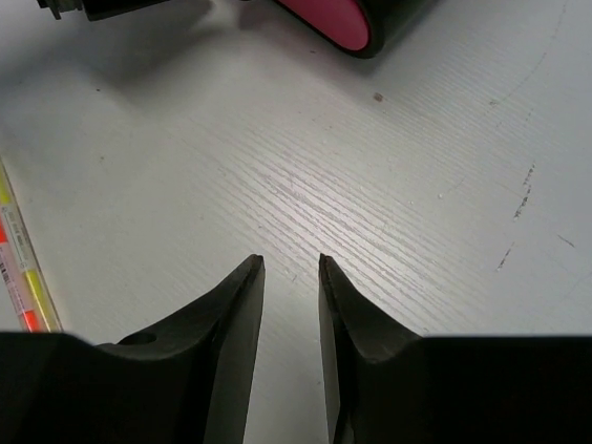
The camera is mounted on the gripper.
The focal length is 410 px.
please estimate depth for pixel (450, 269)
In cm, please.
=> About 23.7 centimetres from the camera.
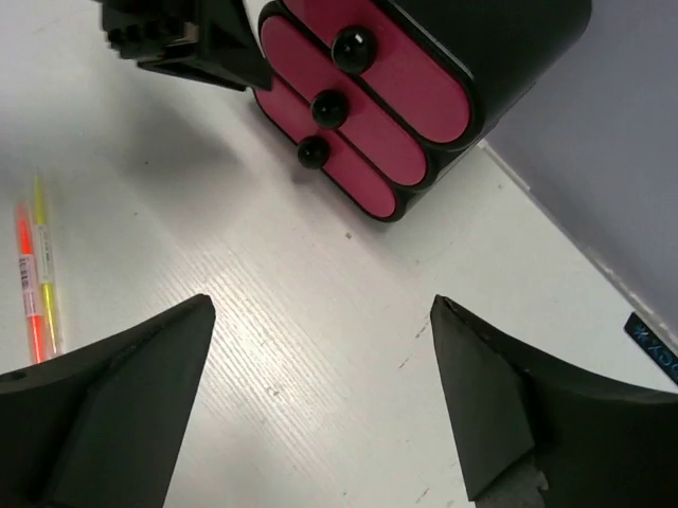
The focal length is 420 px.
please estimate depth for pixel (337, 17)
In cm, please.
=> About 28.1 centimetres from the camera.
